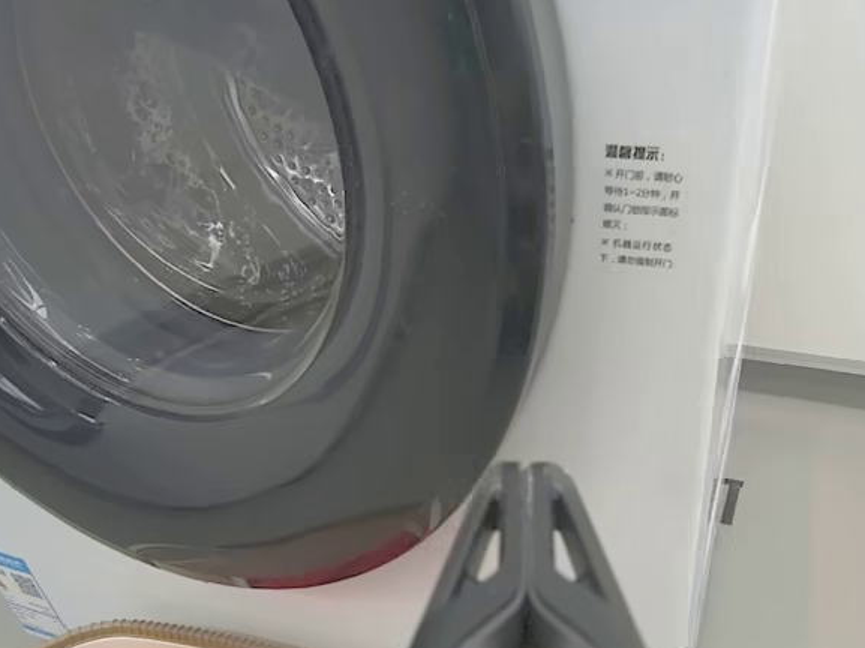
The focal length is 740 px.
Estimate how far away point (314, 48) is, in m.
0.24
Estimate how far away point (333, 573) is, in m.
0.36
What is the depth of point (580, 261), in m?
0.28
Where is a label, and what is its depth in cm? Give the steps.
Position in the image: (639, 191)
Edges: (635, 272), (647, 144)
Size in pixels = √((647 - 635)² + (272 - 144)²) = 129 px
True size ≈ 4.5 cm
Depth = focal length × true size / size in pixels = 740 × 4.5 / 129 = 25.8 cm
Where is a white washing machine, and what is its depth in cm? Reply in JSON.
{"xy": [372, 206], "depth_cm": 25.9}
